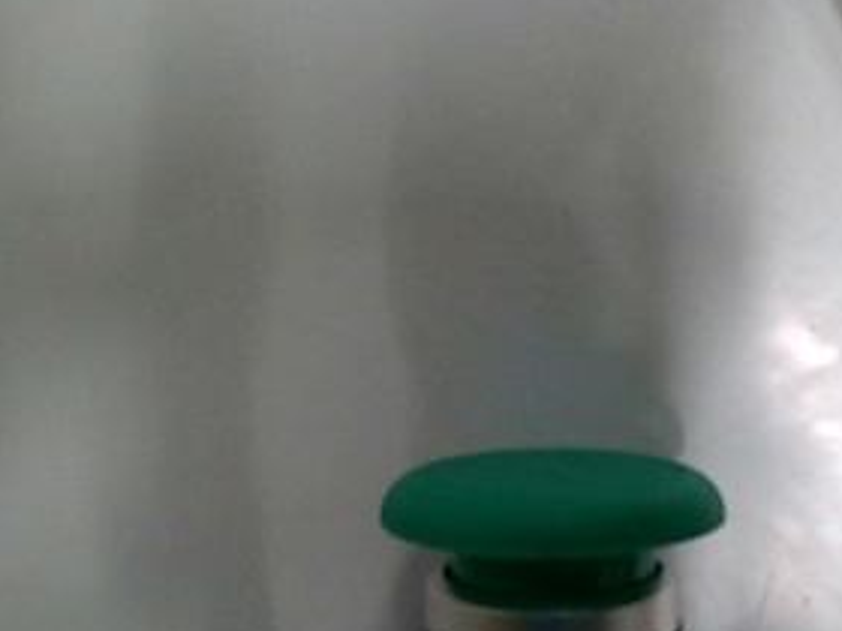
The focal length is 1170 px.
Roughly how long would you say the green cap is? 3.6cm.
